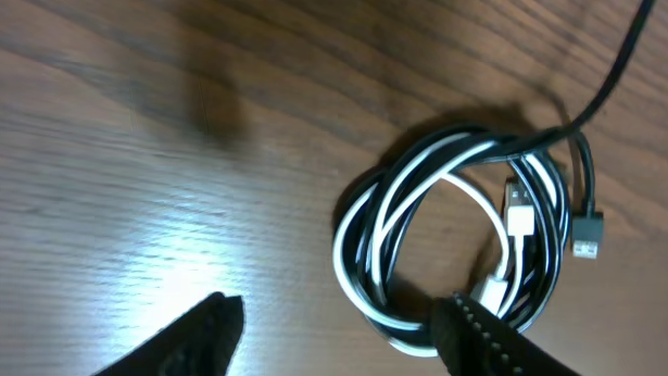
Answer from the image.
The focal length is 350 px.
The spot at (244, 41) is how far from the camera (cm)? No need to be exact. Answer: About 12 cm
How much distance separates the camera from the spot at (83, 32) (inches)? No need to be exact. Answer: About 4 in
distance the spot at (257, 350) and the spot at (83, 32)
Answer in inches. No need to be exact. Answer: About 6 in
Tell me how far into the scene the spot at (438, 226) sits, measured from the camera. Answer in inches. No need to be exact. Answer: About 7 in
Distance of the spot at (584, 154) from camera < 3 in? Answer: No
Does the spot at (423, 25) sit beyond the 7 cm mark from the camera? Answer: Yes
